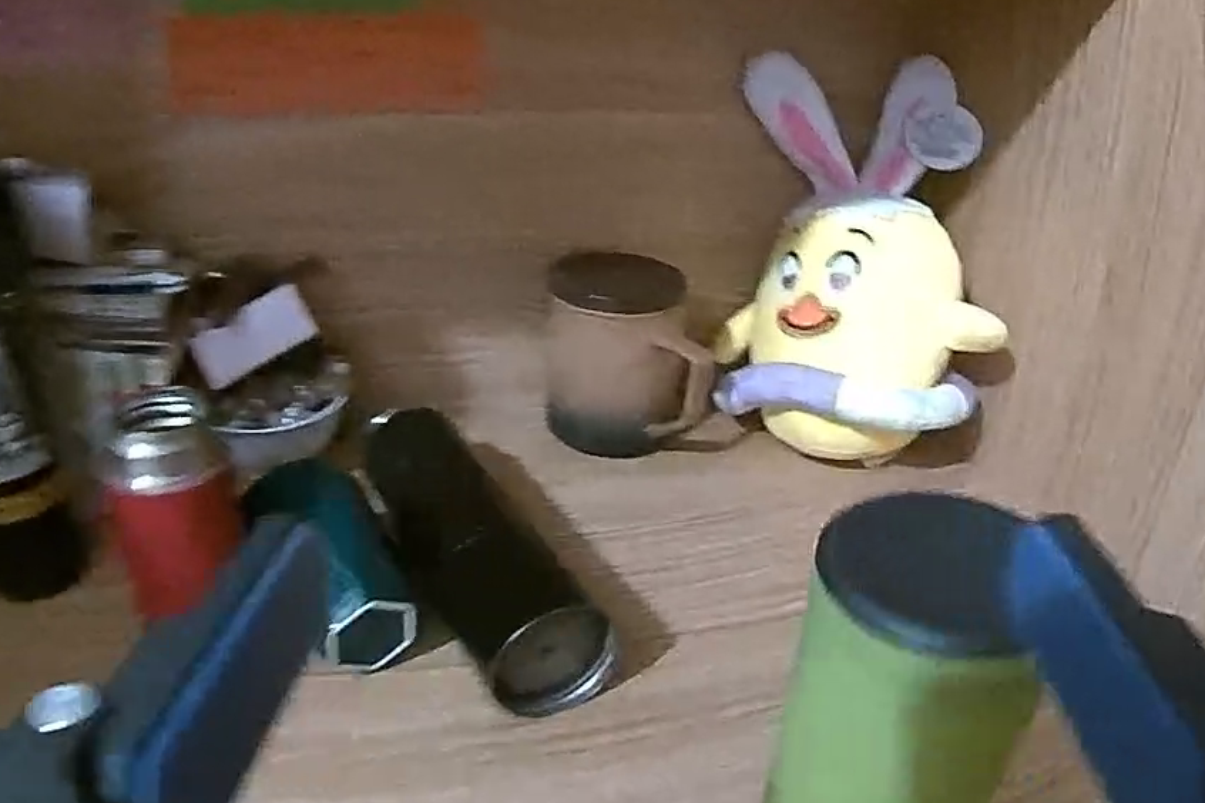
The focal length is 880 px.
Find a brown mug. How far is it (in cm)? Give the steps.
Location: (623, 352)
Opposite edges: (629, 252), (629, 457)
Apparent size = 457 − 252 = 205 px
Actual size ≈ 13.8 cm
Depth = focal length × actual size ÷ apparent size = 880 × 13.8 ÷ 205 = 59.2 cm
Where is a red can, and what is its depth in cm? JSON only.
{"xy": [174, 523], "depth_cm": 30.7}
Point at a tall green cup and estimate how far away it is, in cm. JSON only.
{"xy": [879, 765], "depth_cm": 17.8}
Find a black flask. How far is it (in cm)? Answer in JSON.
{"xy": [494, 558], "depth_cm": 37.4}
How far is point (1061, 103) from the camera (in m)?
0.503
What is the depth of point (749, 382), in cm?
56.1
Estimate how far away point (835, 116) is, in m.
0.645
